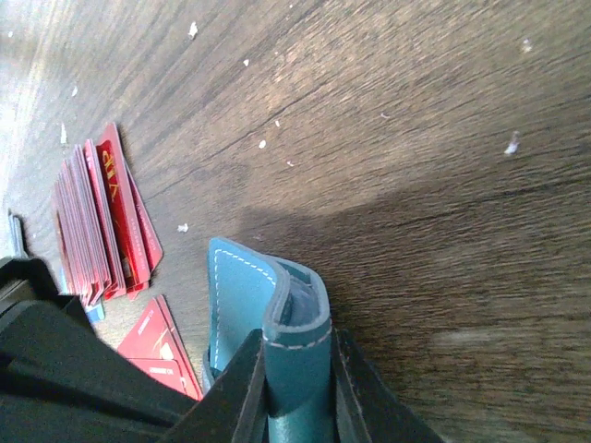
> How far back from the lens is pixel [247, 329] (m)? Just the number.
0.105
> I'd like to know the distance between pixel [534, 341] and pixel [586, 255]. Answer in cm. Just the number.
1.9
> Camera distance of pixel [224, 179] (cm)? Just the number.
13.1
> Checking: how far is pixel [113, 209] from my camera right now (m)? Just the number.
0.199
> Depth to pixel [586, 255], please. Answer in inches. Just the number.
2.4
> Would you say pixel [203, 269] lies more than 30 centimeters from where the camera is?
no
